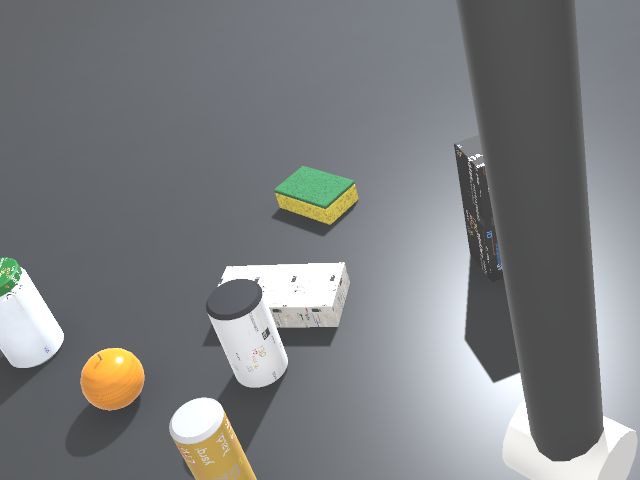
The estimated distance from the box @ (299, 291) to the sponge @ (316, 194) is 0.21 m.
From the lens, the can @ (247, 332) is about 0.85 m away.
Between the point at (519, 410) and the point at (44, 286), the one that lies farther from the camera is the point at (44, 286).
